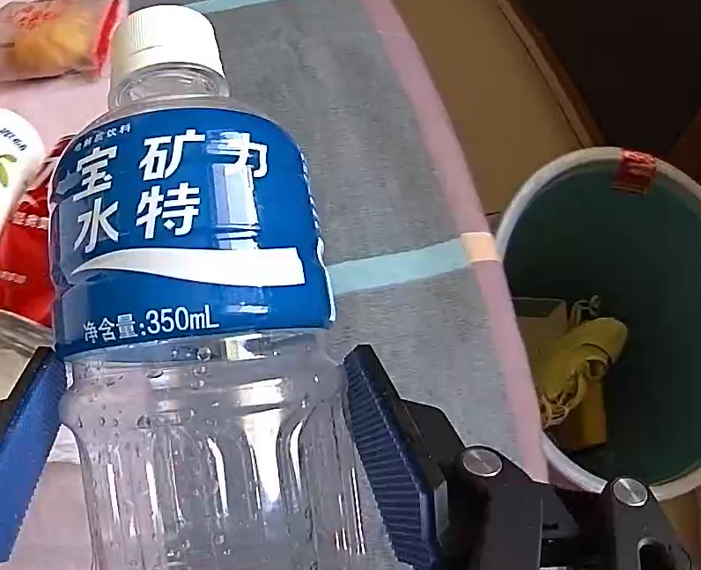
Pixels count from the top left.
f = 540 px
I want to know how far the point @ (24,262) is from pixel (573,246).
Best guess: 40.5 centimetres.

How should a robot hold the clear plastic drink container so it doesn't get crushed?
Grip gently around its sides

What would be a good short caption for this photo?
Robot gripper holding a Pocari Sweat bottle

Give the depth of the round bin @ (645,324) relative to the camera.
Depth: 43.7 centimetres.

Tell me how far into the scene pixel (573,246) sits, measured from the camera.
Depth: 43.4 centimetres.

Compute the depth of the point @ (24,262) in camera coordinates.
About 19.3 centimetres from the camera.

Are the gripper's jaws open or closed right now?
Partly open, around a bottle

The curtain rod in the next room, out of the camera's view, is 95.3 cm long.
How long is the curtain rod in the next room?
The curtain rod is 95.3 cm long.

